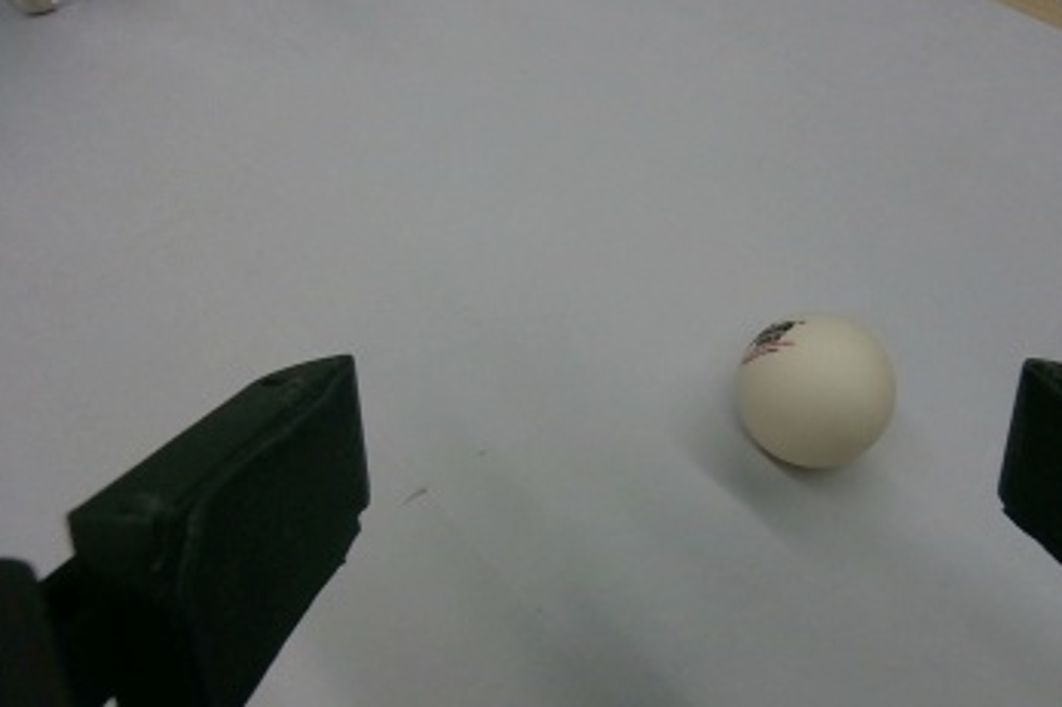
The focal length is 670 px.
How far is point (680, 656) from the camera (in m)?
0.150
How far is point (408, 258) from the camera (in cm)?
20.9
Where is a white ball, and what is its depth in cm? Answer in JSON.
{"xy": [815, 377], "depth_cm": 15.8}
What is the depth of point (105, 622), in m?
0.055
